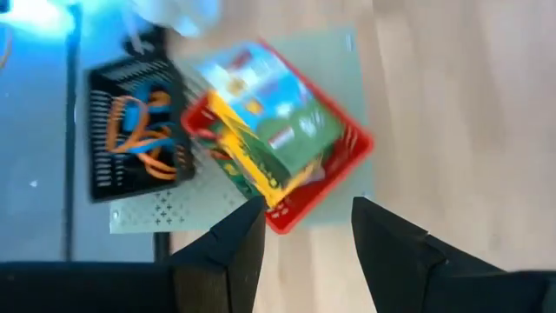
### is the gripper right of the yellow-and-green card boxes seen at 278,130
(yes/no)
Yes.

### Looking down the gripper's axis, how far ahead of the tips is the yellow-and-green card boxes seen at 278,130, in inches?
5.0 in.

